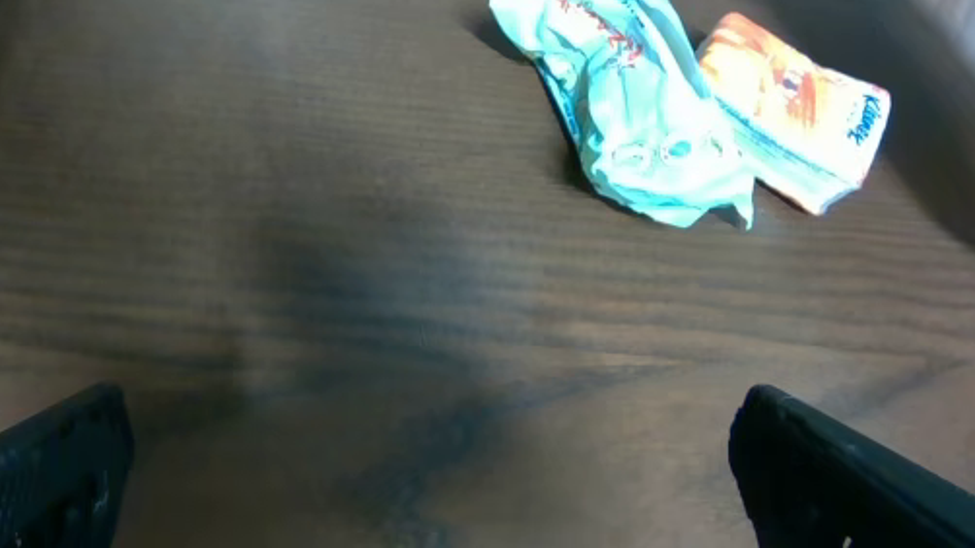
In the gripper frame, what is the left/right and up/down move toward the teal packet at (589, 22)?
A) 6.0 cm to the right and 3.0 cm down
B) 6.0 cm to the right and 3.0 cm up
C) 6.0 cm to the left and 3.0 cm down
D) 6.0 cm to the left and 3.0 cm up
B)
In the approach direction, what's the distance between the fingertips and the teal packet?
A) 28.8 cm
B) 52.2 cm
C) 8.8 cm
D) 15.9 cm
D)
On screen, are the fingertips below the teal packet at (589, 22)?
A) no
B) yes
B)
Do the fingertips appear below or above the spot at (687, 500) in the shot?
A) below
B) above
B)
